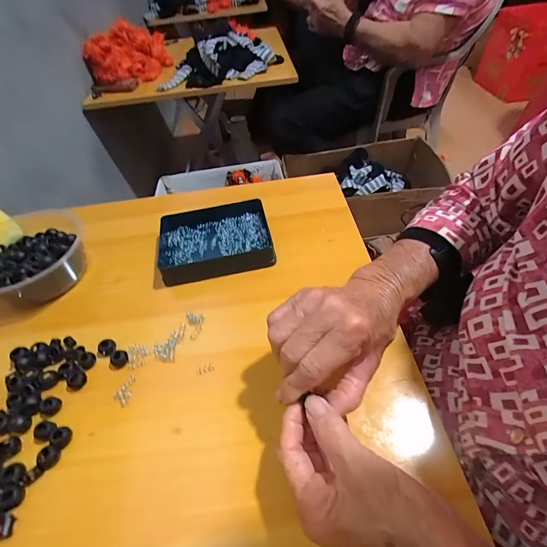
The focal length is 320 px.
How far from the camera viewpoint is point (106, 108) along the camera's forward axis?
89.5 cm

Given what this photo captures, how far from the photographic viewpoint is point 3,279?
0.36 metres

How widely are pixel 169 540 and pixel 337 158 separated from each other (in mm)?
1043

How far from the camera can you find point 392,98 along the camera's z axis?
3.293 ft

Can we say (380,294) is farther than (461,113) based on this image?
No

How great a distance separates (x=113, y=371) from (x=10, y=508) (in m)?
0.12

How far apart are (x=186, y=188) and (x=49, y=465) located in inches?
35.94

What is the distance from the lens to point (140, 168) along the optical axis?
45.61 inches

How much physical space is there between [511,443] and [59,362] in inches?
16.20

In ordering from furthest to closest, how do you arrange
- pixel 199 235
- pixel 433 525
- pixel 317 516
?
pixel 199 235
pixel 317 516
pixel 433 525

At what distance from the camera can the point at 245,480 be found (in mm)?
261

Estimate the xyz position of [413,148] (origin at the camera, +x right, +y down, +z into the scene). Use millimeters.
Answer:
(460, -411, 1045)

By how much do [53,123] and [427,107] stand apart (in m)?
1.12

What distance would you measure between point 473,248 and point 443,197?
0.07 m

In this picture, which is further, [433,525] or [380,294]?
[380,294]

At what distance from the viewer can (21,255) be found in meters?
0.40

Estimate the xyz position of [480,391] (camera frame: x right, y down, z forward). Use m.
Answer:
(0.161, 0.092, 0.248)

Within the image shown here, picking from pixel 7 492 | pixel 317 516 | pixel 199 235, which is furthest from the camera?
pixel 199 235

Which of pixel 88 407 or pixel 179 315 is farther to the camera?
pixel 179 315

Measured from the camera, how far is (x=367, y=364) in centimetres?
24.9

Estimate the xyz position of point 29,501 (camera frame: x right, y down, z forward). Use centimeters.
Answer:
(-20.2, 18.9, 26.4)

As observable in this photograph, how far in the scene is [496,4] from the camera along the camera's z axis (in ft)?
2.81

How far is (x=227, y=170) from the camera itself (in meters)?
1.03
